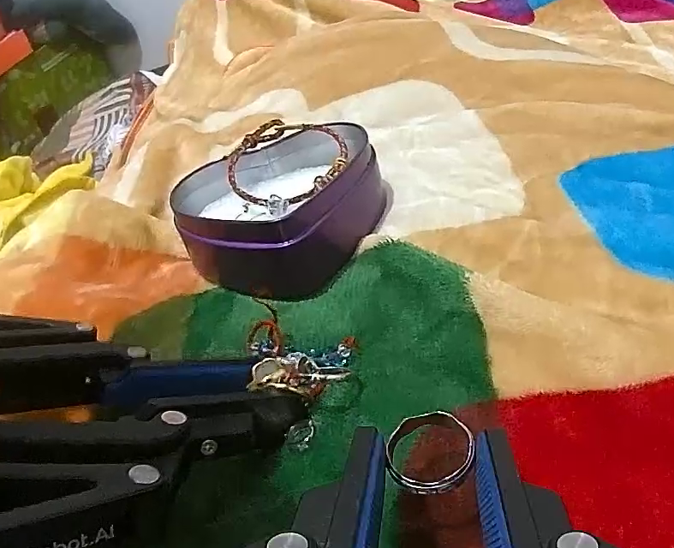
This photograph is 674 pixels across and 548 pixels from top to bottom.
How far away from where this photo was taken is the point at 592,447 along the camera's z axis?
119mm

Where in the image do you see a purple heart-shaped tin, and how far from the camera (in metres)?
(285,255), 0.199 metres

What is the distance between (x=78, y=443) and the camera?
109 mm

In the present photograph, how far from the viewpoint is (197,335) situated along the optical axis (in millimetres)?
212

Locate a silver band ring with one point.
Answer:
[431, 486]

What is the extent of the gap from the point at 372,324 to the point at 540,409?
69 millimetres

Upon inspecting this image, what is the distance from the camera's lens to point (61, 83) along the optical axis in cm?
152.9

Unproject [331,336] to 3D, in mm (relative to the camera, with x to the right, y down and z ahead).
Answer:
(-2, 22, 187)

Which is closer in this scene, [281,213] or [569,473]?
[569,473]

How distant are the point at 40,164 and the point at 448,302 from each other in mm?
1213

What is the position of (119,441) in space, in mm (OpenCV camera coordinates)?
(-53, 38, 114)

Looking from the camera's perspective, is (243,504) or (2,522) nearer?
(2,522)

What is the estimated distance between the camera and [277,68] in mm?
396

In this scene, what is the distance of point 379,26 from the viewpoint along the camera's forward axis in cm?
39.0

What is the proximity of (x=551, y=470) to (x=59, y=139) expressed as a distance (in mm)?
1350

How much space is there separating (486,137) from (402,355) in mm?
150

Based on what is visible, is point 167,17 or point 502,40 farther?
point 167,17

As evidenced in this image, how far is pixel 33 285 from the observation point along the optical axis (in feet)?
0.760

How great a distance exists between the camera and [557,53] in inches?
12.79
